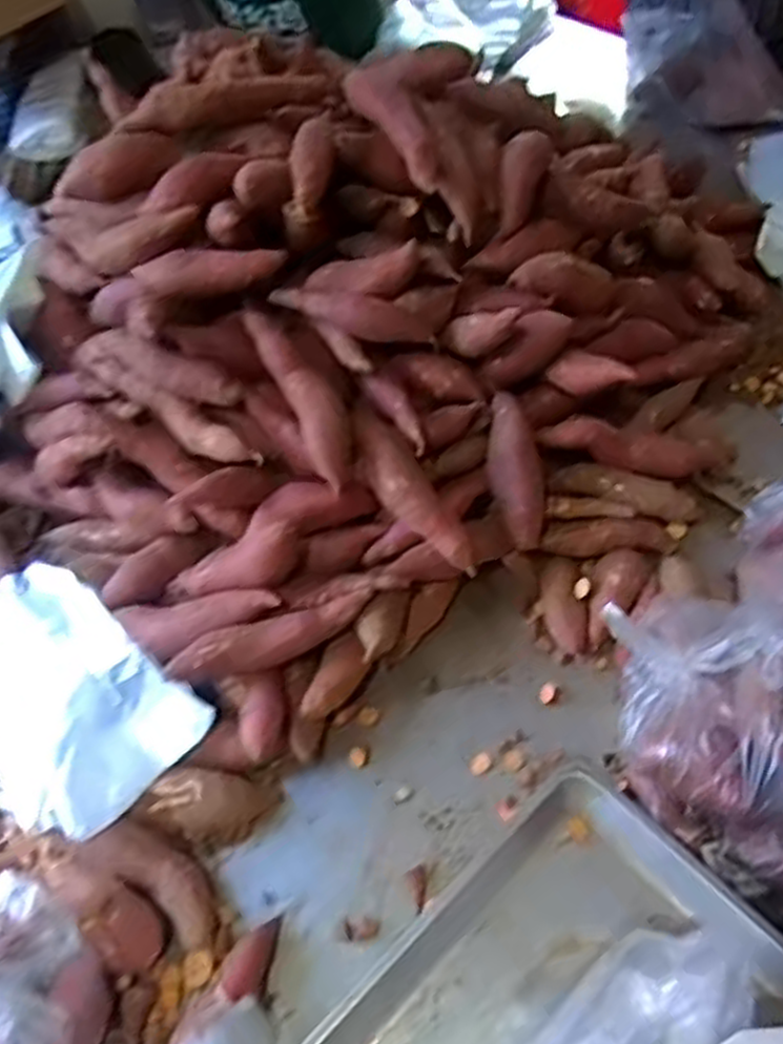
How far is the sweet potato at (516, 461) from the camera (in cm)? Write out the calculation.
Opposite edges: (498, 392), (532, 549)
Actual span ≈ 13.8 cm
Apparent span = √((532 - 498)² + (549 - 392)²) = 161 px
Focal length ≈ 810 px
Depth = focal length × actual span / apparent span = 810 × 13.8 / 161 = 69.4 cm
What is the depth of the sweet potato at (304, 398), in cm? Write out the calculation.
Opposite edges: (251, 306), (340, 490)
Actual span ≈ 17.3 cm
Apparent span = √((340 - 251)² + (490 - 306)²) = 204 px
Depth = focal length × actual span / apparent span = 810 × 17.3 / 204 = 68.7 cm
